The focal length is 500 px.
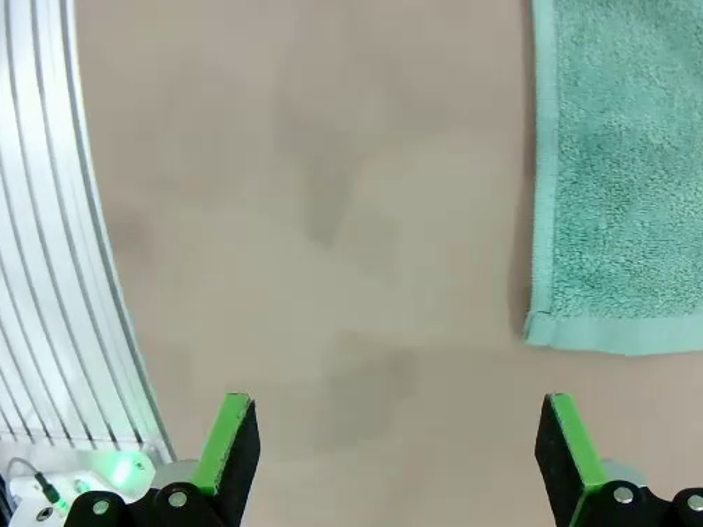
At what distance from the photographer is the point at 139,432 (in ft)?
1.336

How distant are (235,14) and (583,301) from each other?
0.168 metres

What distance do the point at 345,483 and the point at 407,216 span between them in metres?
0.130

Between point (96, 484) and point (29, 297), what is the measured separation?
187 millimetres

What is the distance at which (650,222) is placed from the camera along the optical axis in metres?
0.169

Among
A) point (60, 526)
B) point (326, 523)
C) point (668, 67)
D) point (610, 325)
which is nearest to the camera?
point (668, 67)

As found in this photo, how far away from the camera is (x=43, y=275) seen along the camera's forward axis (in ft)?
1.204

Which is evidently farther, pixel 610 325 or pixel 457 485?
pixel 457 485

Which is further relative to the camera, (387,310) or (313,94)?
(387,310)

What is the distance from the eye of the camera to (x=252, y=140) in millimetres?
176

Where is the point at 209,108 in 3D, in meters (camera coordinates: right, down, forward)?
(-0.052, -0.056, 0.173)

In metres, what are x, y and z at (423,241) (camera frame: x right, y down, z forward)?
(0.026, -0.008, 0.182)

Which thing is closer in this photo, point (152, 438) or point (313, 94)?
point (313, 94)

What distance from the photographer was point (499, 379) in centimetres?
19.7

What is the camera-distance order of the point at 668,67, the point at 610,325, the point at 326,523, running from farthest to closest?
the point at 326,523 > the point at 610,325 > the point at 668,67

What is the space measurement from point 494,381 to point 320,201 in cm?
10.1

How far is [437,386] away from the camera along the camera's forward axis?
7.89 inches

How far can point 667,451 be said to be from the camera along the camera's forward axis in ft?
0.663

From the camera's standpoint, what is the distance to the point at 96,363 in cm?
38.8

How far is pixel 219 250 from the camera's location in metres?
0.191

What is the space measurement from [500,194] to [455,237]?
0.023 meters

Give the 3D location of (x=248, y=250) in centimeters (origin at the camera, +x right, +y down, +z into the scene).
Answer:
(-3.9, -0.5, 19.0)

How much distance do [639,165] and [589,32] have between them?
5.2 centimetres
